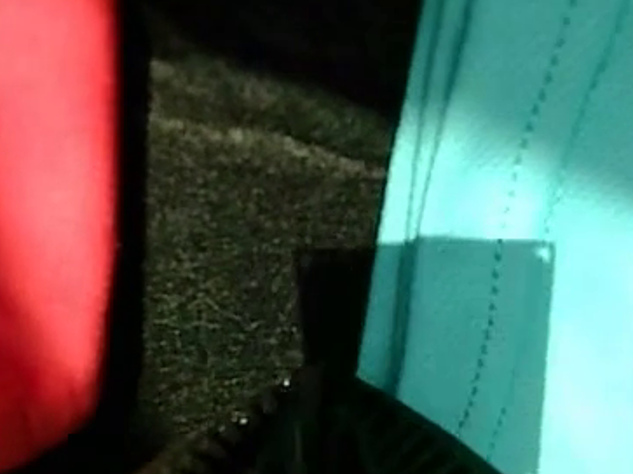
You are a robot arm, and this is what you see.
**Question:** Please report the distance between the lens and the point at (628, 213).
Options: 26 centimeters | 18 centimeters | 12 centimeters
**Answer:** 12 centimeters

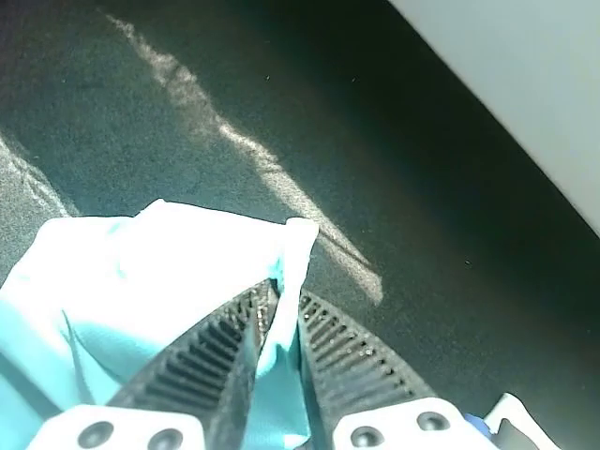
**Question:** Please report the distance between the lens and the point at (368, 383).
Options: 9 centimeters | 3 centimeters | 4 centimeters | 6 centimeters
**Answer:** 9 centimeters

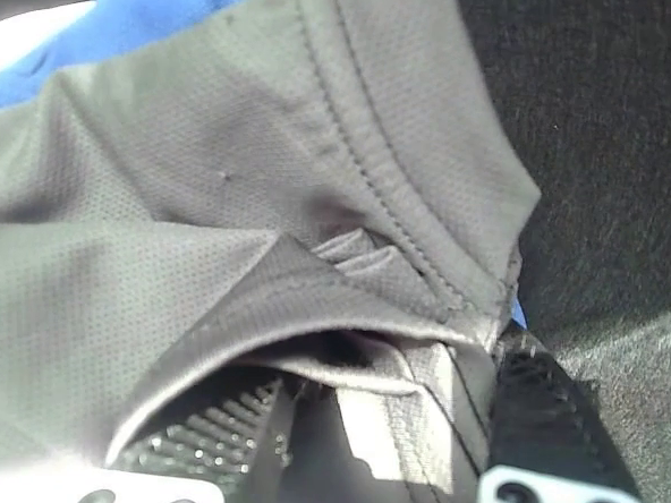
**Question:** Please report the distance between the lens and the point at (531, 301).
Options: 32 centimeters | 17 centimeters | 59 centimeters
**Answer:** 17 centimeters

